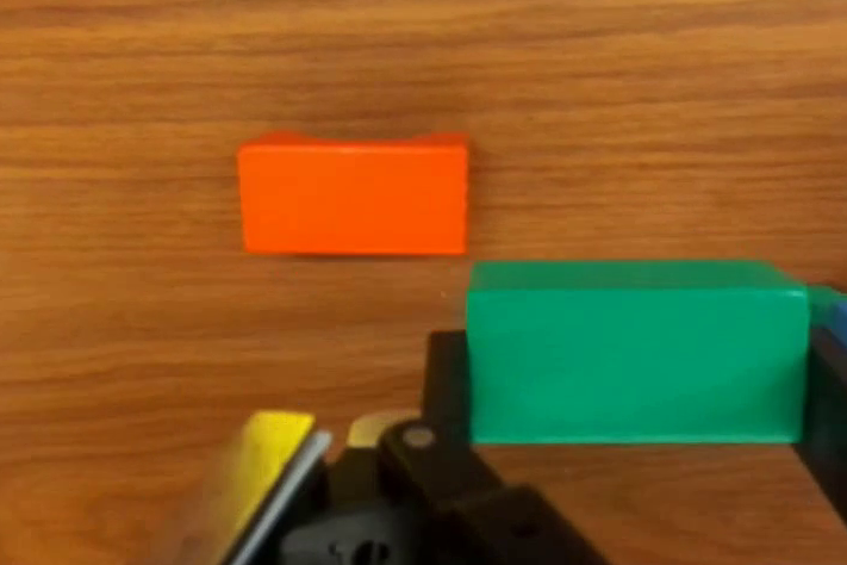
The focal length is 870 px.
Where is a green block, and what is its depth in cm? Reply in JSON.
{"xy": [628, 351], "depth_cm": 15.9}
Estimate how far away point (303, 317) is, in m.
0.278
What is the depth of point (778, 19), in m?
0.245
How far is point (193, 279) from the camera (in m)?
0.275
